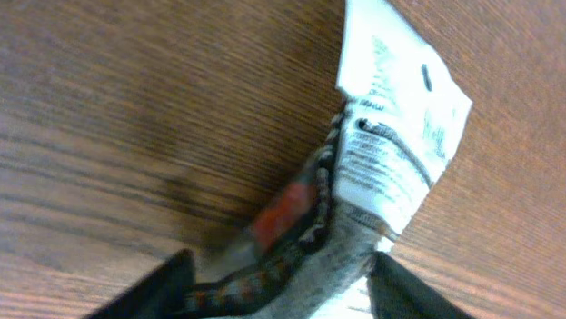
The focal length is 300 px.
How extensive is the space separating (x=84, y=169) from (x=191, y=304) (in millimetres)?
49

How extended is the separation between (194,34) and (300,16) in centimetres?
3.3

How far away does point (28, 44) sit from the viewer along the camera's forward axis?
0.072 metres

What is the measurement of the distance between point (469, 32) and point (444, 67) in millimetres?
18

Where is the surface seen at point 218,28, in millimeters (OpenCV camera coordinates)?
(-19, -38, 86)

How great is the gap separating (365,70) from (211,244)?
0.253ft

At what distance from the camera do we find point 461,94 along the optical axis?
124 millimetres

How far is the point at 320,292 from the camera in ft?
0.280

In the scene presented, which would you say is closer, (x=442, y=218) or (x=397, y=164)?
(x=397, y=164)

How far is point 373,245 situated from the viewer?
8.5 cm

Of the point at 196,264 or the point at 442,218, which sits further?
the point at 442,218

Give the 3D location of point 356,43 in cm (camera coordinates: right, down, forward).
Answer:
(2.4, -3.7, 9.5)

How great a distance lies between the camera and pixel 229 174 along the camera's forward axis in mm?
98

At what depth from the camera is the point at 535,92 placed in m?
0.139

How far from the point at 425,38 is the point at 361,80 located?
0.042m

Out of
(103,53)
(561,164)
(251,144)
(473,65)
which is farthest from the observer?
(561,164)

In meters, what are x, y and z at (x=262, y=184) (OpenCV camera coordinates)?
(-0.007, 0.009, 0.103)

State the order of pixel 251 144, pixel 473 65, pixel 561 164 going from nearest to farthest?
pixel 251 144 < pixel 473 65 < pixel 561 164

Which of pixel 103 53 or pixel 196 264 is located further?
pixel 196 264

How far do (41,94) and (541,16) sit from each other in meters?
0.190

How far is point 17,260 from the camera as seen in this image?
0.274 ft

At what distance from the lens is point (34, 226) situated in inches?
3.26

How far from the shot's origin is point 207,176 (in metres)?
0.096
